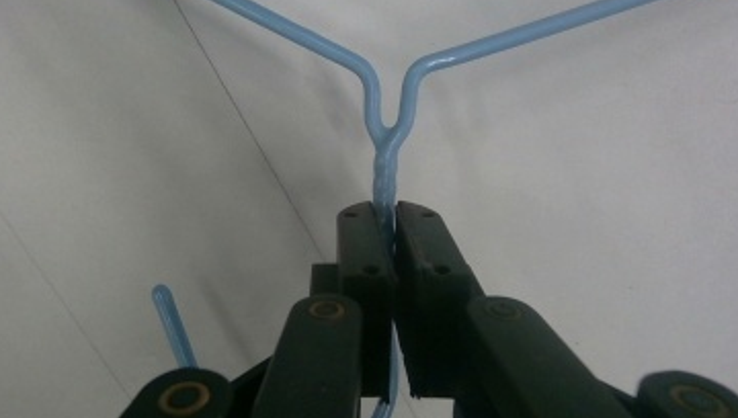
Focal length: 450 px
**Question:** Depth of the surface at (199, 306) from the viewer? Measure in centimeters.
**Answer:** 15.6 centimeters

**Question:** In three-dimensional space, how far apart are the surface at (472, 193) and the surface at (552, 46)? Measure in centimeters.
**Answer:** 5.1 centimeters

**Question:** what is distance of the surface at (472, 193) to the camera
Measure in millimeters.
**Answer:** 150 millimeters

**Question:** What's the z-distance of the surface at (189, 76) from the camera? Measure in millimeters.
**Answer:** 140 millimeters

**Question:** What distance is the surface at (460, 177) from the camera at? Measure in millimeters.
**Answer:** 149 millimeters

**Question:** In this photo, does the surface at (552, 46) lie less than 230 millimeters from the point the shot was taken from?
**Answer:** yep

